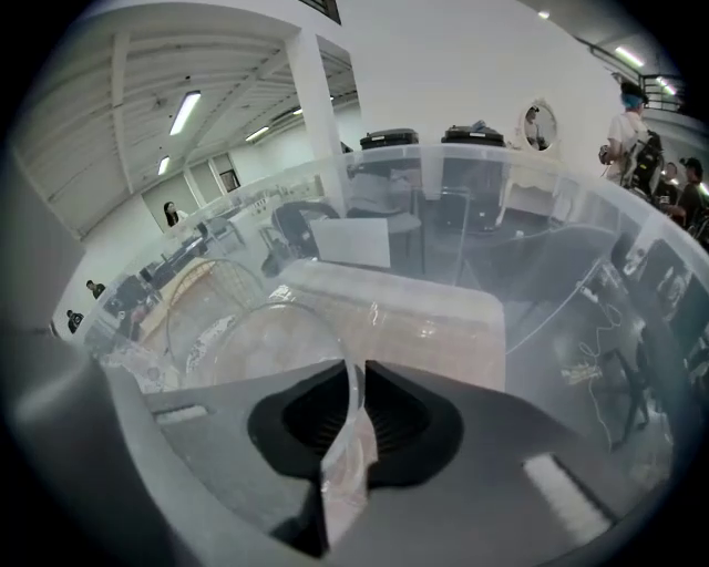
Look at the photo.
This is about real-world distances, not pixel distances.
Going straight from pixel <293, 286> to pixel <360, 344> covers 28.0 cm.
Comparing how far pixel <388, 341> and pixel <293, 286> are from the camera, the nearer is pixel <388, 341>.
Pixel <502, 249> appears at a camera distance of 18.3 cm.
The depth at pixel <489, 213> is 16.8 cm.
Between pixel <418, 266> and pixel <406, 291>, the one closer to the camera is pixel <418, 266>.
Relative to the camera, pixel <360, 344> sits at a depth of 30.6 cm.
